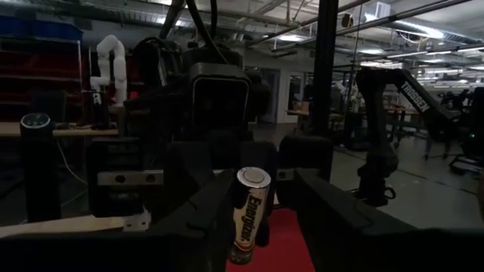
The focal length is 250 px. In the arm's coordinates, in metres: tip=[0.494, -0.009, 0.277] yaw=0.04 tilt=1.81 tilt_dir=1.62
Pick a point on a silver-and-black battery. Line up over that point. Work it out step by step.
Silver-and-black battery: at (252, 177)
Spot straight below the gripper: (265, 225)
Offset right in the image ≈ -0.006 m
Offset up in the image ≈ -0.010 m (measured in the arm's xy plane; from this camera angle, the point appears above the landing spot)
Image right, in the arm's axes = (cos(yaw), sin(yaw)) = (cos(0.04), sin(0.04)) = (0.999, 0.040)
Image up, in the arm's axes = (-sin(yaw), cos(yaw)) = (-0.040, 0.999)
Move = offset right × image right + offset up × image up = -0.006 × (0.999, 0.040) + (-0.010) × (-0.040, 0.999) = (-0.006, -0.010) m
New position = tip + move = (0.494, -0.009) + (-0.006, -0.010) = (0.488, -0.019) m
Length of the move = √((-0.006)² + (-0.010)²) = 0.012 m
Already lined up (within 0.02 m)? 0.012 < 0.02, so yes
